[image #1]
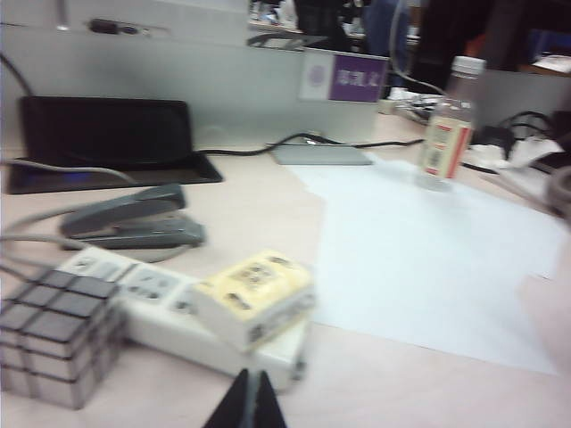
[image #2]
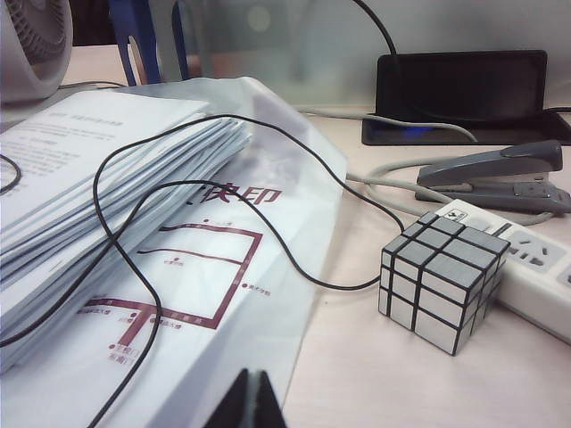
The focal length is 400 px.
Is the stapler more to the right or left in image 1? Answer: left
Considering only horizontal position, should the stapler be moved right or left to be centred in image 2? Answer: left
